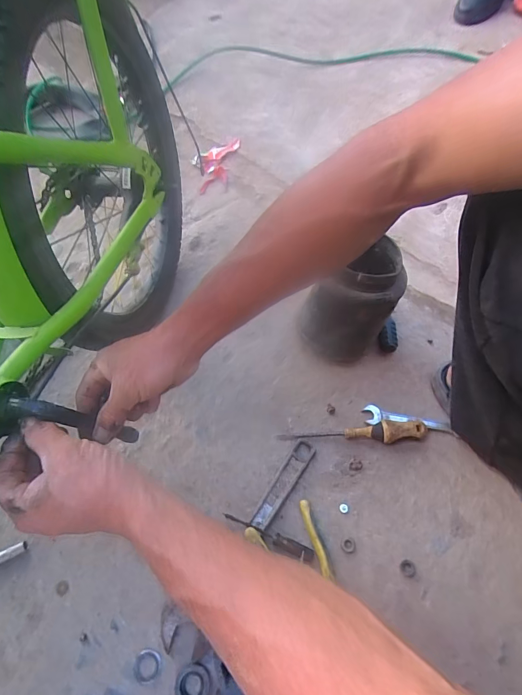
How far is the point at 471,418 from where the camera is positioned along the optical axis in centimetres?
48.1

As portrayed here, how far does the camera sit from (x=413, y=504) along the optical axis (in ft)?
1.695

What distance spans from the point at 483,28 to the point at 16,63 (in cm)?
117.2

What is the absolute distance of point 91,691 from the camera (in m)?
0.403

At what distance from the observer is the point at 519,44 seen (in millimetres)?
226

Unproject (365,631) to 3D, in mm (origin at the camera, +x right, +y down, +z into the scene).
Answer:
(66, 178, 233)

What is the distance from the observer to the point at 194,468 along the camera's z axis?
53.2 centimetres

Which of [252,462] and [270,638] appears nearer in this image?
[270,638]

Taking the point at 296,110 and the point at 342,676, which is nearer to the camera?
the point at 342,676

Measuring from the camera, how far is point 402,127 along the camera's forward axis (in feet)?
0.896

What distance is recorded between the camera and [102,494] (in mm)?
277

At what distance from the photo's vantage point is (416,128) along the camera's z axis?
0.265m

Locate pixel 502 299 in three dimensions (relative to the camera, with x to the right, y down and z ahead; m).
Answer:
(0.200, -0.039, 0.306)

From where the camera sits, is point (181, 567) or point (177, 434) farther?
point (177, 434)

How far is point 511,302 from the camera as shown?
30.2 cm

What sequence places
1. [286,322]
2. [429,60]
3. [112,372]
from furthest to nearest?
[429,60] → [286,322] → [112,372]

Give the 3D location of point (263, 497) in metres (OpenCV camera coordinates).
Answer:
(0.003, 0.205, 0.506)

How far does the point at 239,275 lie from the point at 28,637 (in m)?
0.477

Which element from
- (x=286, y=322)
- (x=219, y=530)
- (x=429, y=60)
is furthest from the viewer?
(x=429, y=60)

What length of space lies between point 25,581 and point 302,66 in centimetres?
123.1

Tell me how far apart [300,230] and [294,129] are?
2.437 ft

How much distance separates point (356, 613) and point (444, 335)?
530mm

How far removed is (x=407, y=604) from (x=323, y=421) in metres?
0.248
